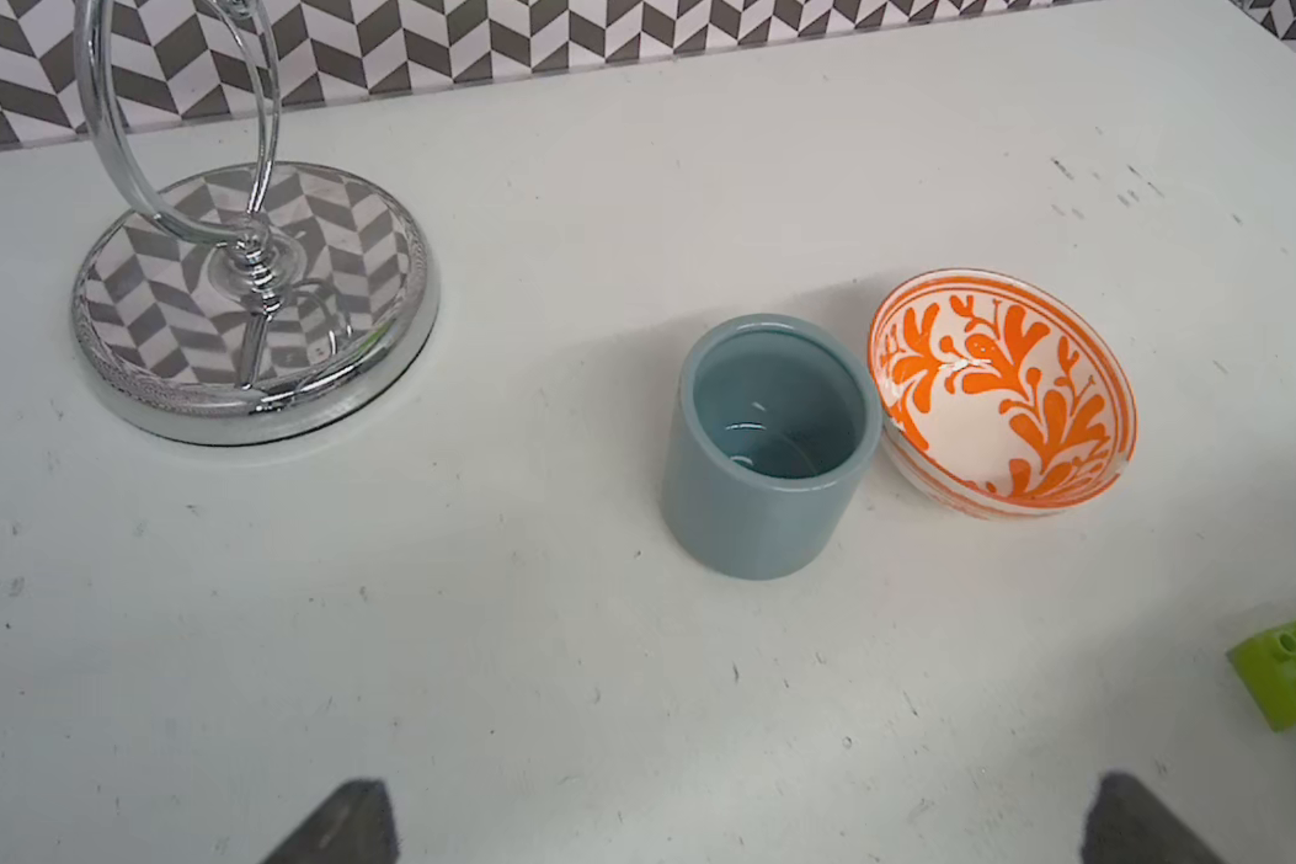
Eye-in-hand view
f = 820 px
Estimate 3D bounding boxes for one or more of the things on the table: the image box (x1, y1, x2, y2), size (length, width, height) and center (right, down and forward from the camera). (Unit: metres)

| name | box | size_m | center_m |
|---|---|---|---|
| blue ceramic cup | [661, 314, 882, 580] | [0.077, 0.075, 0.073] | [0.046, 0.006, 0.333] |

